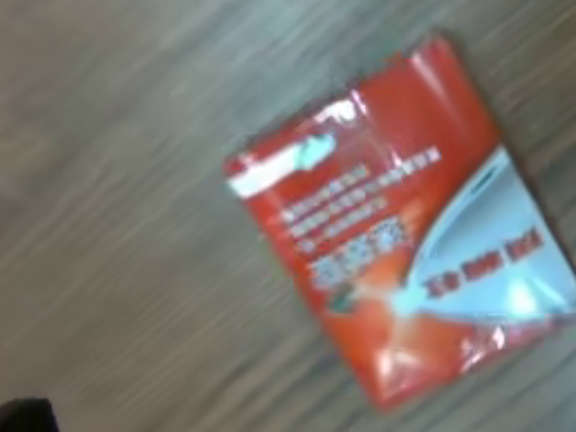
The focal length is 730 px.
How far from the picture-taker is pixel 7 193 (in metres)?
0.249

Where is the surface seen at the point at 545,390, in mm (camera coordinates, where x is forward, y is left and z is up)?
(235, -86, -58)

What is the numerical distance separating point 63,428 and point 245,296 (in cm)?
8.4

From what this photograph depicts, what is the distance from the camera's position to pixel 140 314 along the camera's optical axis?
253 mm

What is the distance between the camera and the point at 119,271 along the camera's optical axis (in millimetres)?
250

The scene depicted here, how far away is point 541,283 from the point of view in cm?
19.7

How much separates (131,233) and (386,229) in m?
0.091

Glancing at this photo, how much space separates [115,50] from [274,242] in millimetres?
80

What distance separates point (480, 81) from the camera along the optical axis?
0.692 ft

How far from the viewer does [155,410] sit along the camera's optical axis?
0.861ft

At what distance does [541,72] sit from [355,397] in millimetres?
123

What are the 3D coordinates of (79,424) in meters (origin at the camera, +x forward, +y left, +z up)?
(0.269, 0.071, -0.072)

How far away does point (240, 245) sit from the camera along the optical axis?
240 mm

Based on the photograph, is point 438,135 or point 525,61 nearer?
point 438,135

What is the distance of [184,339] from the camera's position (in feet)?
0.829

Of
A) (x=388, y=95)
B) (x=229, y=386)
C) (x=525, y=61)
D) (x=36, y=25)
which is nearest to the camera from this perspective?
(x=388, y=95)

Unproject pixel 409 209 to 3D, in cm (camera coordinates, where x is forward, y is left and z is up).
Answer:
(19.4, -3.3, 0.2)

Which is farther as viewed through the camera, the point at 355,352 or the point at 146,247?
the point at 146,247

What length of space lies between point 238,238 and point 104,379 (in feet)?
0.232

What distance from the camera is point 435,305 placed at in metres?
0.203

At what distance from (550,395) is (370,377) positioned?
0.221ft

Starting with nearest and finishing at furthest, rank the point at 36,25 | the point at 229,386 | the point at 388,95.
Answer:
the point at 388,95 < the point at 36,25 < the point at 229,386

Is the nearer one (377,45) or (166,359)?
(377,45)
